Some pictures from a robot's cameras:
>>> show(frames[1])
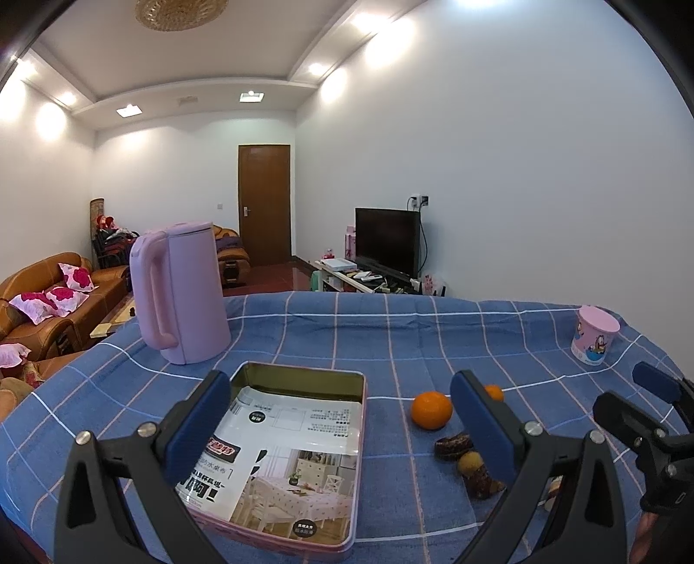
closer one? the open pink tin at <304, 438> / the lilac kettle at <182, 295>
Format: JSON {"answer": "open pink tin"}
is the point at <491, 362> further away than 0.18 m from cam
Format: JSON {"answer": true}
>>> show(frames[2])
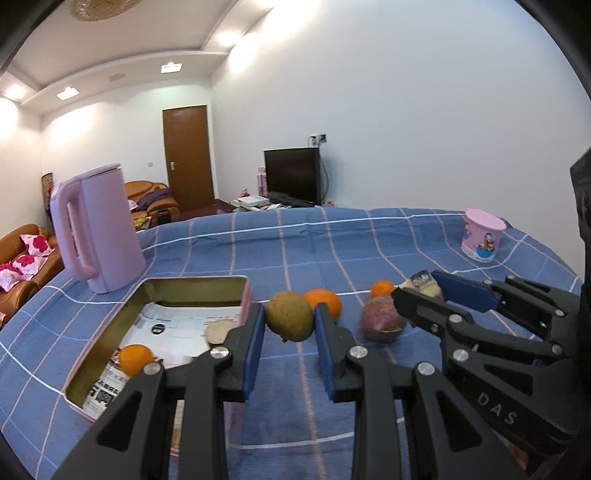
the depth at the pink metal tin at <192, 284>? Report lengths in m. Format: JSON {"answer_m": 0.26}
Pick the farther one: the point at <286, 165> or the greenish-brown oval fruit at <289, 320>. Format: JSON {"answer": "point at <286, 165>"}
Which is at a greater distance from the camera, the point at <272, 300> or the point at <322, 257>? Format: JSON {"answer": "point at <322, 257>"}
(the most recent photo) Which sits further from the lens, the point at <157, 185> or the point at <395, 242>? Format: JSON {"answer": "point at <157, 185>"}
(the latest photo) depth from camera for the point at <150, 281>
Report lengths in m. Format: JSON {"answer_m": 0.25}
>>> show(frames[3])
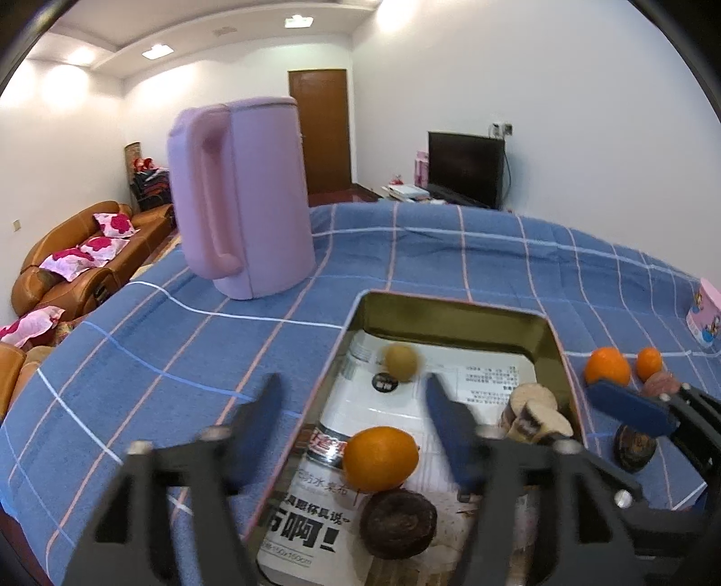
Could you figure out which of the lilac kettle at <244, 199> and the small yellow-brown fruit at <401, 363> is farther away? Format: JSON {"answer": "lilac kettle"}
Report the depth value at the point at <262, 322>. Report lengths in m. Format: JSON {"answer_m": 0.25}
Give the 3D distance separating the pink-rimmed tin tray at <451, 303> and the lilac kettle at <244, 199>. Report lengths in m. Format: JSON {"answer_m": 0.21}
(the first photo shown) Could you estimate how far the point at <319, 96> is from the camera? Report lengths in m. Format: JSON {"answer_m": 2.84}
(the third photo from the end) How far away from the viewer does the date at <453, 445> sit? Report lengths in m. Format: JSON {"answer_m": 0.20}
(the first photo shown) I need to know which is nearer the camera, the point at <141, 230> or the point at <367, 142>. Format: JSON {"answer": "point at <367, 142>"}
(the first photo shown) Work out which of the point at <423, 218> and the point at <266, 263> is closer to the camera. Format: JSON {"answer": "point at <423, 218>"}
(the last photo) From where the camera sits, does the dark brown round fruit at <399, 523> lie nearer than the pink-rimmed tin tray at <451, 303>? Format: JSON {"answer": true}
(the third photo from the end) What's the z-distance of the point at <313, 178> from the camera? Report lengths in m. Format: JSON {"answer_m": 3.35}
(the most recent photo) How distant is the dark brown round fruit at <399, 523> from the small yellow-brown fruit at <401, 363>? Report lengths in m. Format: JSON {"answer_m": 0.11}
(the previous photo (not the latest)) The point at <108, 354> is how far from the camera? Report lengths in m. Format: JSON {"answer_m": 0.16}
